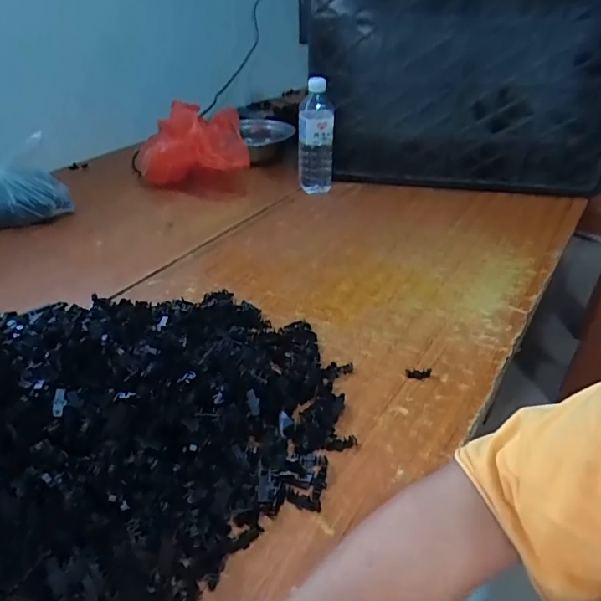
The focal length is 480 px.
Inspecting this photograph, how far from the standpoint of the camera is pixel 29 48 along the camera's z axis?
1.296 meters

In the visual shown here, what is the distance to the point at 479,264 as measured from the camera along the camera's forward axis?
2.576 feet

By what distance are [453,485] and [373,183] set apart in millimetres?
802

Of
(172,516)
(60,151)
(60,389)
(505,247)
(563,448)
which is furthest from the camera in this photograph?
(60,151)

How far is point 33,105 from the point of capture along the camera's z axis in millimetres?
1444

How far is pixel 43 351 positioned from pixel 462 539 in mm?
423

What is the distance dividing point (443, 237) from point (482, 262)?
9.6 centimetres

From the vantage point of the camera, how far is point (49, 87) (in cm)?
138.9

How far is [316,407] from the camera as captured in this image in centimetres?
51.1

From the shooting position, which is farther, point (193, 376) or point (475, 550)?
point (193, 376)

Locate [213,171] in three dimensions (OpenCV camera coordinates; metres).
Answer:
(-0.168, -0.251, 0.936)

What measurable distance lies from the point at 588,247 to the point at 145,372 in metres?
1.979

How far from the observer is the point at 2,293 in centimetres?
72.6

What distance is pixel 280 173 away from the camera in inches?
42.29

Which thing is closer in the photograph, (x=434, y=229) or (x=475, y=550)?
(x=475, y=550)

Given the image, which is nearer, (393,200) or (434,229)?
(434,229)

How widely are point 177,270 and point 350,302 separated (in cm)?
26.8

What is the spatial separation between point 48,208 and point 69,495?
0.635 m

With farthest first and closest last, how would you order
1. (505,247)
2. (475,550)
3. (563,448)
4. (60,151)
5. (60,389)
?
(60,151) > (505,247) > (60,389) > (475,550) > (563,448)

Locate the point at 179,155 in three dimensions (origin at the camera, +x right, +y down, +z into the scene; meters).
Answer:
(-0.229, -0.275, 0.915)

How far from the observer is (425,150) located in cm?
102.4

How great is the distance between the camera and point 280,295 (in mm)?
689

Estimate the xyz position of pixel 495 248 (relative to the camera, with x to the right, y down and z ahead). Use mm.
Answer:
(333, -89, 826)
